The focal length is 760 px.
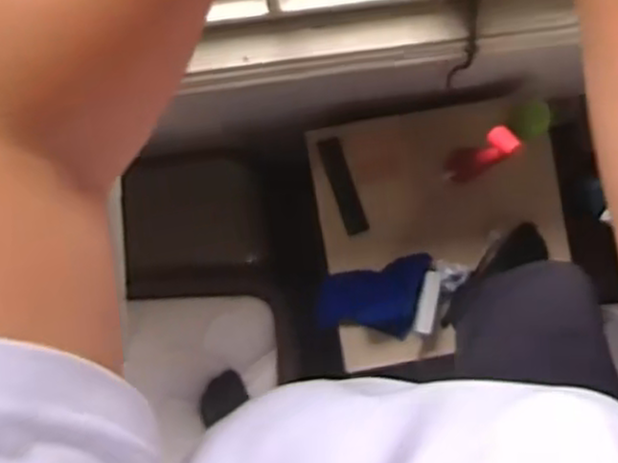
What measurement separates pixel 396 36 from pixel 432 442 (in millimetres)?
677

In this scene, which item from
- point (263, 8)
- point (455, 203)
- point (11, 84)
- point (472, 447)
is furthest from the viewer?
point (455, 203)

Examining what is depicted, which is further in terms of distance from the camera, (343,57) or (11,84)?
(343,57)

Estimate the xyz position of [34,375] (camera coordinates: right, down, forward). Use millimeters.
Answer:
(-76, 40, 219)

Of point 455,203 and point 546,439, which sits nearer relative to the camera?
point 546,439

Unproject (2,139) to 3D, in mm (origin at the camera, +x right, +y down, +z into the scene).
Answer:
(-96, -29, 249)

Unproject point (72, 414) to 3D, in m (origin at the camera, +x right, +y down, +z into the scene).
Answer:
(-0.066, 0.052, 0.221)

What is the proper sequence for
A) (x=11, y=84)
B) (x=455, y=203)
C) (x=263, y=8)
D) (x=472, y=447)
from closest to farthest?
(x=11, y=84)
(x=472, y=447)
(x=263, y=8)
(x=455, y=203)

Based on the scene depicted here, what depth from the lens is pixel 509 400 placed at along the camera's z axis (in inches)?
13.13

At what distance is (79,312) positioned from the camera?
267 mm

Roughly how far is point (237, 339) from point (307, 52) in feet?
2.171

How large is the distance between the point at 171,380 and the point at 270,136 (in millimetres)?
481

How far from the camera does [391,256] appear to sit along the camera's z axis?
1.245 m

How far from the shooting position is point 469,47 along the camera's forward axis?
2.944ft

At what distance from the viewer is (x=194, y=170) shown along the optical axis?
1437 millimetres

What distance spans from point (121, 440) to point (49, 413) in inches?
0.88

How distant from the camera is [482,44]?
89.2 centimetres

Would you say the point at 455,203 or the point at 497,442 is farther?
the point at 455,203

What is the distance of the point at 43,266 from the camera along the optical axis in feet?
0.854

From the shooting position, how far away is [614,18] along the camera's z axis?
351 mm

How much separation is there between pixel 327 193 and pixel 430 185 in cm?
17.2

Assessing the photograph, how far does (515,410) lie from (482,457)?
36mm

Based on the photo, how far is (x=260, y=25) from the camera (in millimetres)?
874
